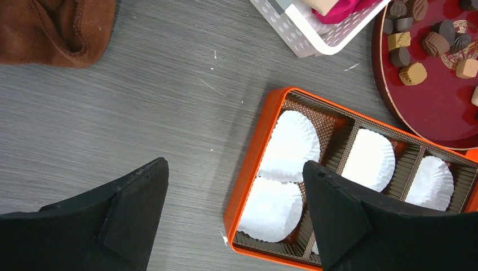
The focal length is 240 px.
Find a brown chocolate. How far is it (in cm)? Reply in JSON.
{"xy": [435, 45], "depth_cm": 32.5}
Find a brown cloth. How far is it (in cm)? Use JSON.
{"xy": [55, 31], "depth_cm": 24.3}
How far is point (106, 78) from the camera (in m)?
0.284
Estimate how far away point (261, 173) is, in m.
0.317
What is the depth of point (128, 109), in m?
0.293
